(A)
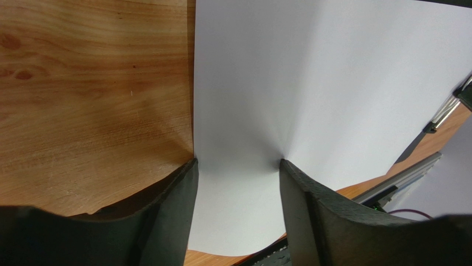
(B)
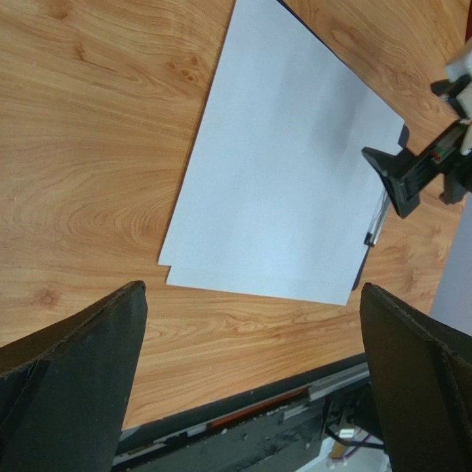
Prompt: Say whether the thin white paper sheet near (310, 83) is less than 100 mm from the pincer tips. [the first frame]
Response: Yes.

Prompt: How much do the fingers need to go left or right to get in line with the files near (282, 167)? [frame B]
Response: 24 mm to the right, approximately.

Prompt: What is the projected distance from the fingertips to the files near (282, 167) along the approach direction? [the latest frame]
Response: That'd be 212 mm.

